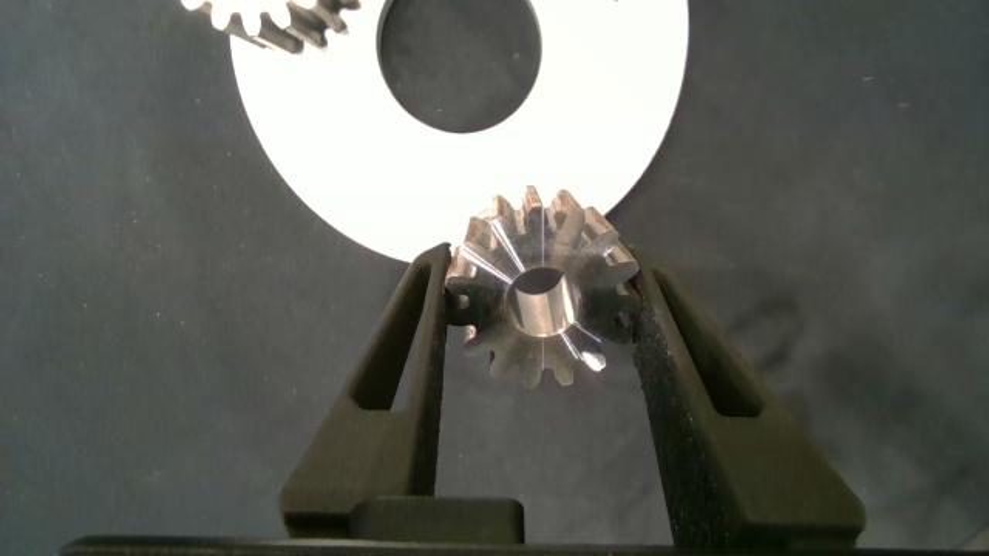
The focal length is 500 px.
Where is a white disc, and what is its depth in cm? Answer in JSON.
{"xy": [396, 178], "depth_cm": 16.2}
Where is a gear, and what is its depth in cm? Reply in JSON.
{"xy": [544, 267], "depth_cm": 10.7}
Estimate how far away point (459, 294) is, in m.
0.110
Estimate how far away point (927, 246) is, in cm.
18.1
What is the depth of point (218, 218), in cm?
16.8
